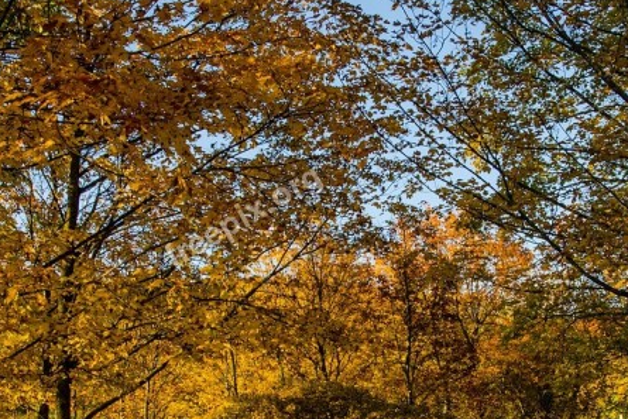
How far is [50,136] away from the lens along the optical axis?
5019mm

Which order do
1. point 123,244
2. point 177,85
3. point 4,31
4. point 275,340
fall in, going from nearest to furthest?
point 177,85 → point 4,31 → point 275,340 → point 123,244

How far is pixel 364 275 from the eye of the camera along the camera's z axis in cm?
2239

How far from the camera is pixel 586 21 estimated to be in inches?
361

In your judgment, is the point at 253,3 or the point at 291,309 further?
the point at 291,309

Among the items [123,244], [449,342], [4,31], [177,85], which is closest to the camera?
[177,85]

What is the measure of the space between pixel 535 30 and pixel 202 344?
18.5 ft

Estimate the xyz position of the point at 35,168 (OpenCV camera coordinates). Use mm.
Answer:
(-4628, -677, 11635)

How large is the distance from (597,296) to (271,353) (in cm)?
481

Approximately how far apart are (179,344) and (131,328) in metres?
0.64

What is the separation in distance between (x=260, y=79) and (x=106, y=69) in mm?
2192

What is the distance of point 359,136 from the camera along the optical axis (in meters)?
8.46

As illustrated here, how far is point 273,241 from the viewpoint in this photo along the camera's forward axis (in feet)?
32.5

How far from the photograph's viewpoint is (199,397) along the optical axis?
22569mm

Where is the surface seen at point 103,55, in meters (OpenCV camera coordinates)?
(-1.43, -1.03, 4.81)

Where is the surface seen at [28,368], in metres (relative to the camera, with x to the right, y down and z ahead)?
(-2.74, 1.53, 6.58)

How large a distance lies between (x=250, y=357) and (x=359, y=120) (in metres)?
16.2

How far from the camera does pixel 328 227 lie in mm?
11737

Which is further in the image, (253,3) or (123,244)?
(123,244)

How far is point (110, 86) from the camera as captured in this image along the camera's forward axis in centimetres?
443

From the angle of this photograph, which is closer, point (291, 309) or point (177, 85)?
point (177, 85)

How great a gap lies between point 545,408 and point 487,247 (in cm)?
679

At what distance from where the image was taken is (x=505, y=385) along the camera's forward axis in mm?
24508
